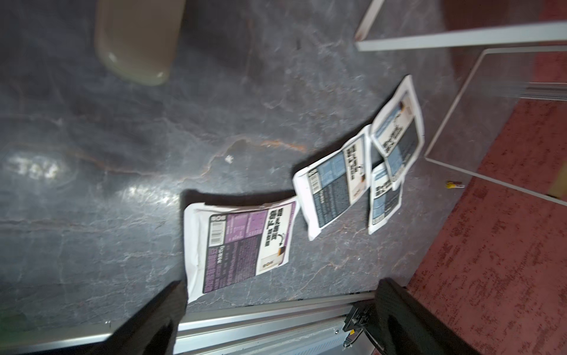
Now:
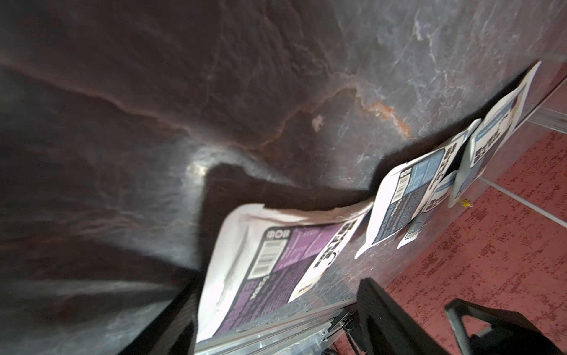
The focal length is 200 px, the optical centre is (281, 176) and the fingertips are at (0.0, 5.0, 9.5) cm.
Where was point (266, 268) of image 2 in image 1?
[218, 239]
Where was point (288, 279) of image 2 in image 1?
[244, 252]
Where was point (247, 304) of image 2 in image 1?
[217, 267]
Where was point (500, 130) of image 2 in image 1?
[400, 126]
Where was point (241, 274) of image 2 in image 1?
[204, 244]
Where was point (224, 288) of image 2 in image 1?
[198, 254]
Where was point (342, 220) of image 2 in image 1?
[264, 208]
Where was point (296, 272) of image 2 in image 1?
[250, 248]
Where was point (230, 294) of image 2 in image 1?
[202, 257]
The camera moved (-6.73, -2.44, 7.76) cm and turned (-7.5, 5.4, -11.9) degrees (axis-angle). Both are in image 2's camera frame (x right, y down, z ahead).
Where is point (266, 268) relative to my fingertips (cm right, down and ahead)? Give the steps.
Same point in image 1: (218, 239)
Lens distortion: small
With the camera's turn undone = (218, 239) rotated by (7.5, -5.4, 11.9) degrees = (190, 197)
Disparity in x = 190 - 266 = -76 px
Pixels from centre = 190 - 281 = -91 px
Depth = (focal length * move right - pixels from centre * move ahead) / disparity = (200 * (-6.73) - (-91) * 7.76) / (-76) = (-1346 - (-706.16)) / (-76) = -639.84 / (-76) = 8.4 cm
Right of the camera ~ -0.7 cm
Down from the camera ~ 3.7 cm
From the fingertips = (right, down, depth) - fingertips = (-0.7, 3.7, 8.4) - (0.0, 5.0, 9.5) = (-0.7, -1.3, -1.1) cm
Would closing now pinch that exact spot? maybe
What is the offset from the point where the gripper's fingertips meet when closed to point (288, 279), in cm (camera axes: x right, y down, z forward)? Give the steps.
Same point in image 1: (244, 252)
Lens distortion: small
With the camera's turn undone = (244, 252) rotated by (7.5, -5.4, 11.9) degrees = (214, 214)
Disparity in x = 214 - 288 = -74 px
Pixels from centre = 214 - 281 = -67 px
Depth = (focal length * move right - pixels from centre * move ahead) / disparity = (200 * (-6.73) - (-67) * 7.76) / (-74) = (-1346 - (-519.92)) / (-74) = -826.08 / (-74) = 11.2 cm
Right of the camera ~ 0.4 cm
Down from the camera ~ 5.4 cm
From the fingertips = (right, down, depth) - fingertips = (0.4, 5.4, 11.2) - (0.0, 5.0, 9.5) = (0.4, 0.4, 1.7) cm
Would closing now pinch that exact spot? maybe
